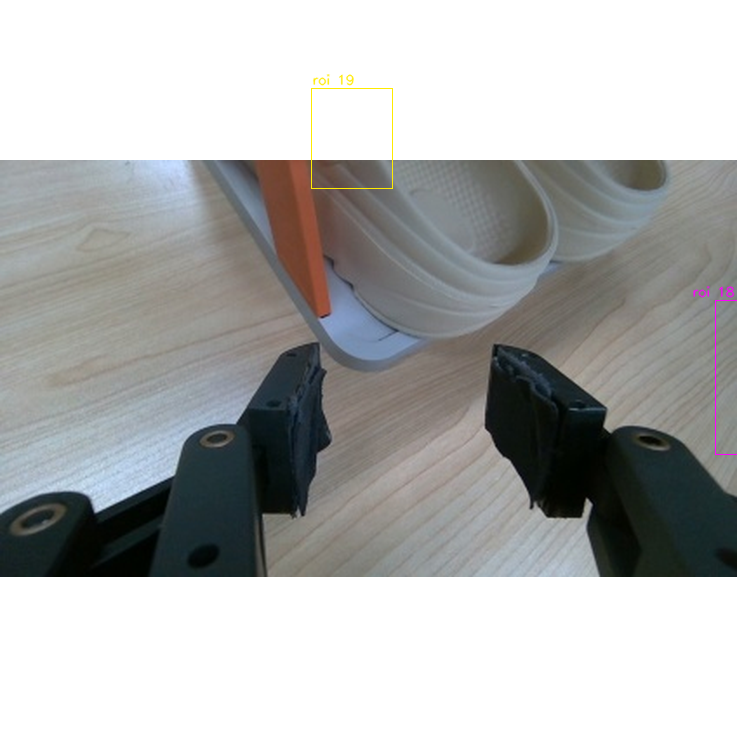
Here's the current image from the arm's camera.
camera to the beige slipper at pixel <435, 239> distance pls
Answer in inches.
about 5.5 inches
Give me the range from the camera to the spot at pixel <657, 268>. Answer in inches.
about 11.1 inches
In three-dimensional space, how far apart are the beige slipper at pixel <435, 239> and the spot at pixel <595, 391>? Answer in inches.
about 5.6 inches
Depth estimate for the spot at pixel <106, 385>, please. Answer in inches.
about 5.7 inches
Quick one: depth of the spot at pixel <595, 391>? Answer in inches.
about 8.5 inches
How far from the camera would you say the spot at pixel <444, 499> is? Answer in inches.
about 6.5 inches
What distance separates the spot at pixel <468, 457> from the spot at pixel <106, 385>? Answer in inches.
about 6.1 inches
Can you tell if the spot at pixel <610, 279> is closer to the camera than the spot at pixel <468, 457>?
no
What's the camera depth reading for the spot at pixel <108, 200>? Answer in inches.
about 7.0 inches
